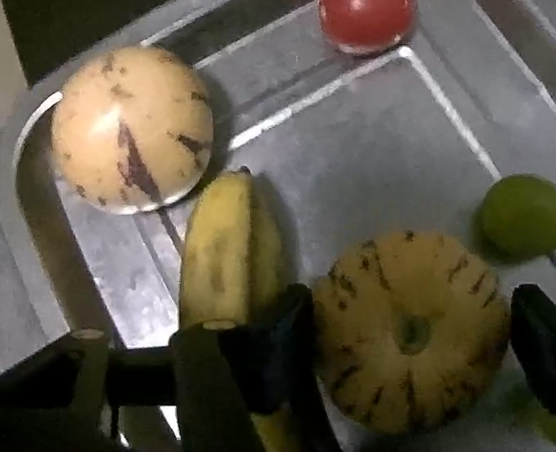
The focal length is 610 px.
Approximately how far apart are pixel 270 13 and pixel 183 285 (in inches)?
4.08

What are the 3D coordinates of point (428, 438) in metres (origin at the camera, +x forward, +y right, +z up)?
(0.174, 0.043, -0.066)

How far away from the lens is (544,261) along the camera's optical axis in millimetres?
181

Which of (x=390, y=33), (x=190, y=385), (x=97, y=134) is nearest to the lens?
(x=190, y=385)

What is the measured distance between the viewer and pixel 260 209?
0.580 feet

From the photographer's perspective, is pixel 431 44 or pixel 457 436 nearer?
pixel 457 436

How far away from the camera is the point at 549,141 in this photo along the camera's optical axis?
0.621 feet

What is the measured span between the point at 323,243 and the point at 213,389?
0.361 ft

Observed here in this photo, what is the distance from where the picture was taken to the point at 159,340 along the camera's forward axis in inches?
7.56

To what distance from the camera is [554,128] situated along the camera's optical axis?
0.623ft

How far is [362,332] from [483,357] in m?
0.027

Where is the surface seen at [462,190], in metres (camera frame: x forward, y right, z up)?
(0.190, 0.060, 0.011)

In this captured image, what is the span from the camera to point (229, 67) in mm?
210

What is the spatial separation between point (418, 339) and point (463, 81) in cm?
10.8

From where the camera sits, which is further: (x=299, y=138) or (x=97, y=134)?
(x=299, y=138)

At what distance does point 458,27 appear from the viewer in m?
0.202

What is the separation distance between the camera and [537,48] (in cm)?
18.9

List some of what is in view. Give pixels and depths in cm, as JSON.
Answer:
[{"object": "striped melon", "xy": [409, 329], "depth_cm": 12.9}]
